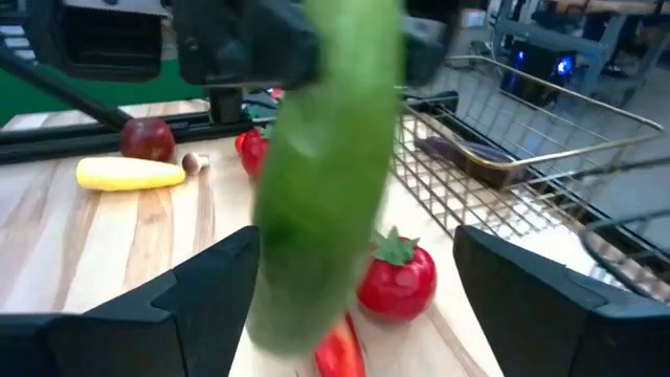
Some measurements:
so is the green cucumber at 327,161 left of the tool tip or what Yes.
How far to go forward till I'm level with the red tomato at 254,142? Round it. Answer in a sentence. The approach-axis offset between the TCP and the red tomato at 254,142 is 32 cm.
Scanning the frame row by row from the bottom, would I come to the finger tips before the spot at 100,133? Yes.
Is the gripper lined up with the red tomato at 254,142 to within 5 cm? No.
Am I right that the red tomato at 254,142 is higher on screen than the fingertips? Yes.
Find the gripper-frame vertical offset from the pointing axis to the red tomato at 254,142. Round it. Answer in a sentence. In the end effector's frame, the vertical correction needed to align with the red tomato at 254,142 is 4 cm down.
